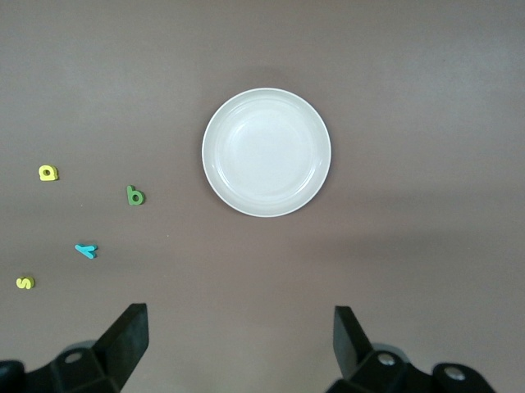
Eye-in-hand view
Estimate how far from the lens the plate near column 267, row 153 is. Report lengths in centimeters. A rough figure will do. About 51 centimeters from the camera.
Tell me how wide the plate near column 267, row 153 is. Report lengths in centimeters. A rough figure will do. About 20 centimeters.
